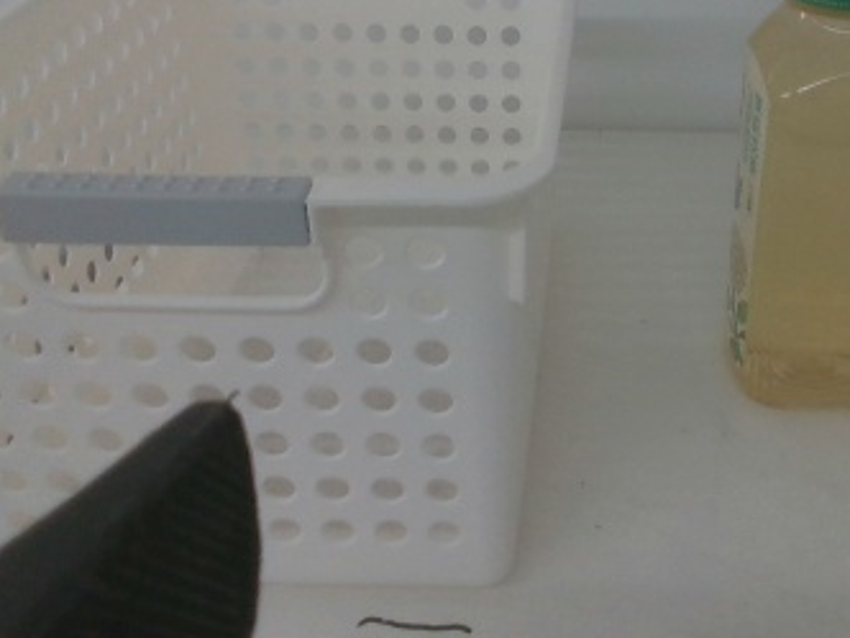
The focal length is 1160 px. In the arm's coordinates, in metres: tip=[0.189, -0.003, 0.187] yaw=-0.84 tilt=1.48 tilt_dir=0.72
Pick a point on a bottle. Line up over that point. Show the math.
Bottle: pixel (846, 62)
Spot straight below the gripper: below the picture
Gap right in the picture ≈ 0.080 m
Gap up in the picture ≈ 0.229 m
Picture right, in the arm's axes = (cos(yaw), sin(yaw)) = (cos(-0.84), sin(-0.84)) = (0.667, -0.745)
Picture up, in the arm's axes = (-sin(yaw), cos(yaw)) = (0.745, 0.667)
Move = gap right × picture right + gap up × picture up = 0.080 × (0.667, -0.745) + 0.229 × (0.745, 0.667) = (0.224, 0.093) m
Goal = tip + move = (0.189, -0.003) + (0.224, 0.093) = (0.413, 0.090) m
Distance to move = √(0.224² + 0.093²) = 0.243 m
Lined up before moving (within 0.02 m)? 0.243 ≥ 0.02, so no
